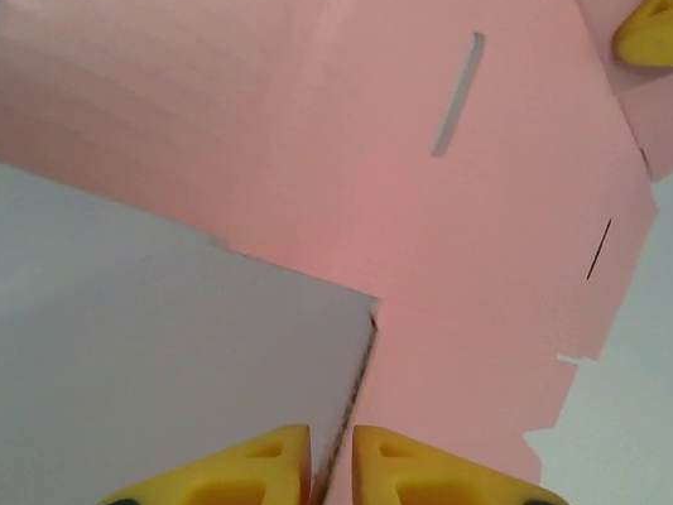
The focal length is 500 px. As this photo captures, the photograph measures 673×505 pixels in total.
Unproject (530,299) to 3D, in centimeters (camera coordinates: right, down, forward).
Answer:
(7.0, 1.7, 17.8)

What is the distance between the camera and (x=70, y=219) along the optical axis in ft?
1.05

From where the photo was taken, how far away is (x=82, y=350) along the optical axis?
27.4 centimetres

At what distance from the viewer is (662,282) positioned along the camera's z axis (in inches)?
17.01

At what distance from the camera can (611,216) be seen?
21.2 cm

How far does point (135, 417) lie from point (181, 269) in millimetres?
97

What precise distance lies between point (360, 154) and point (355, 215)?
0.042ft

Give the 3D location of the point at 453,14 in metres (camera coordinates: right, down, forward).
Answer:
(0.027, -0.054, 0.114)

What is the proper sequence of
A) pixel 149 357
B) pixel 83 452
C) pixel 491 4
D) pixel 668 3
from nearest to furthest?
1. pixel 491 4
2. pixel 668 3
3. pixel 83 452
4. pixel 149 357

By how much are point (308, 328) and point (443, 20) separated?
0.23 meters

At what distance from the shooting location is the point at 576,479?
0.31m

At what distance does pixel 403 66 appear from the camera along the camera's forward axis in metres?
0.11

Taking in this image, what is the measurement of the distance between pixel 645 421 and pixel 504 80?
1.049ft

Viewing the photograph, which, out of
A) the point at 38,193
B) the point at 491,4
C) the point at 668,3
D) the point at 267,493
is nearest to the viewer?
the point at 267,493

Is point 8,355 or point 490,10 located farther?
point 8,355

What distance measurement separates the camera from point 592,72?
166 millimetres

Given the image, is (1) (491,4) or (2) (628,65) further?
(2) (628,65)

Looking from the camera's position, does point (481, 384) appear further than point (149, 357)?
No

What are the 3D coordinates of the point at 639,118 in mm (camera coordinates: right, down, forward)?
(118, -52, 194)

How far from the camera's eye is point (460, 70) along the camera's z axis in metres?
0.12

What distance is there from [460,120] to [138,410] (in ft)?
0.75

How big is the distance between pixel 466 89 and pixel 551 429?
0.28 meters

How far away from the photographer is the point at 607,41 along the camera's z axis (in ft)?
0.53
